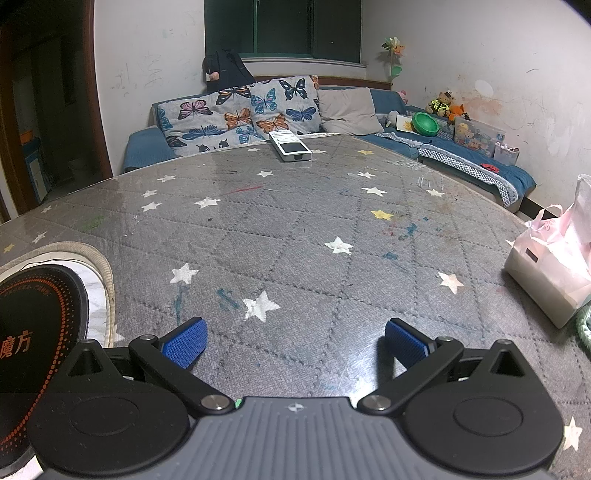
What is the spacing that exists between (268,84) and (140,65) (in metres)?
0.906

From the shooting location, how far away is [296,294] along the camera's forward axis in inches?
6.86

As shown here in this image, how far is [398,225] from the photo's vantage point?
0.242 meters

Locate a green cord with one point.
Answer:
(583, 328)

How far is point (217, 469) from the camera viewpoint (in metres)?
0.034

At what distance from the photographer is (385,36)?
221.7 cm

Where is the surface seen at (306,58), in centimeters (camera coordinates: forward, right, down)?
(225.5, 12.9, -202.8)

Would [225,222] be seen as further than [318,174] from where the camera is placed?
No

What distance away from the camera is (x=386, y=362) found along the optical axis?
133 mm

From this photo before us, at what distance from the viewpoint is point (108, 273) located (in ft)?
0.629

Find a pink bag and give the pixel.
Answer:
[554,258]

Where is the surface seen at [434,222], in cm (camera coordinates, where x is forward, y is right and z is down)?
(24.8, 14.1, -3.5)

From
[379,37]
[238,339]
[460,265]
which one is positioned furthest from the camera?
[379,37]

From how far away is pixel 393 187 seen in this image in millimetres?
312

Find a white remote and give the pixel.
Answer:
(290, 146)

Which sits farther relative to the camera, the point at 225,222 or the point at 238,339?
the point at 225,222

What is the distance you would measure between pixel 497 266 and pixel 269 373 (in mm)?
208

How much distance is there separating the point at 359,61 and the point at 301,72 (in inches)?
41.80

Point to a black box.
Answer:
[37,332]

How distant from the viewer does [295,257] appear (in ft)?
0.673

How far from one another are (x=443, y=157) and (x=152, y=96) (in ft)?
6.576

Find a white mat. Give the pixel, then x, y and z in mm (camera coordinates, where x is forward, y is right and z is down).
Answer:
(94, 273), at (197, -177, 14)
